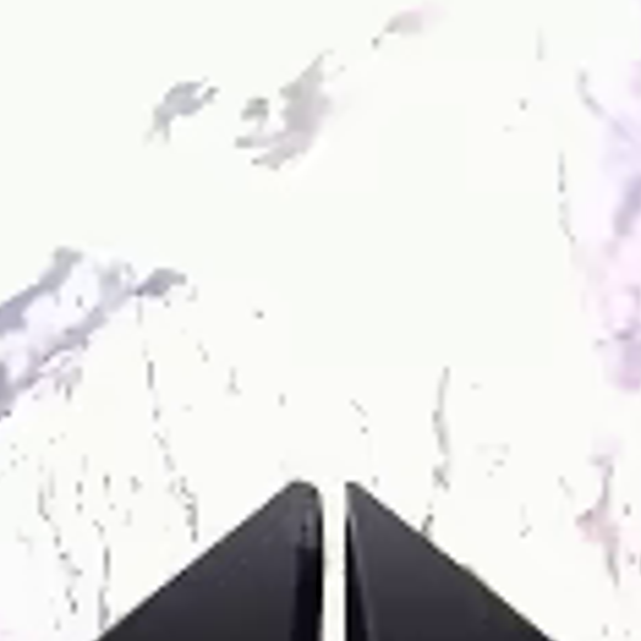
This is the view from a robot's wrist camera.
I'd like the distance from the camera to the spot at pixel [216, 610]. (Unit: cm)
Somewhere near 12.0 cm.
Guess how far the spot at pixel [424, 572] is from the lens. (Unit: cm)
Estimated at 13.2 cm.
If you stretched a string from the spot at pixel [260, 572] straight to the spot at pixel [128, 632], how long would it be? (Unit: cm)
It's about 2.0 cm.
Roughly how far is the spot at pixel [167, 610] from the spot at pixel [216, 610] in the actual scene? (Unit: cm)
Looks like 0.5 cm.
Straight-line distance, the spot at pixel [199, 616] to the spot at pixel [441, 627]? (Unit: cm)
Looks like 2.3 cm.
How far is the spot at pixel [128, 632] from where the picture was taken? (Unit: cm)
Approximately 11.5 cm.
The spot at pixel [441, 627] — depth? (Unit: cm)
The camera is 11.7 cm from the spot at pixel [441, 627].
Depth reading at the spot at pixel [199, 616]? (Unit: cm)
Somewhere near 11.9 cm.
